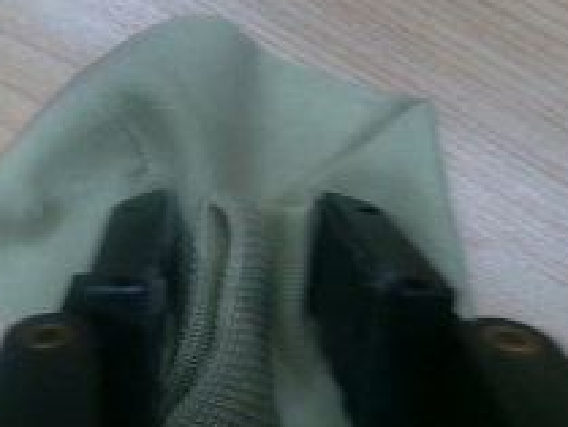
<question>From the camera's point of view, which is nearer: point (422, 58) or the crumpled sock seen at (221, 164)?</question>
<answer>the crumpled sock seen at (221, 164)</answer>
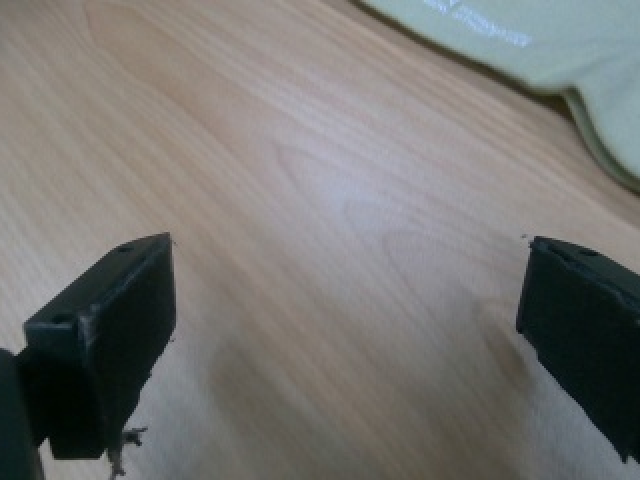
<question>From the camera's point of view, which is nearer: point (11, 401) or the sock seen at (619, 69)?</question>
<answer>point (11, 401)</answer>
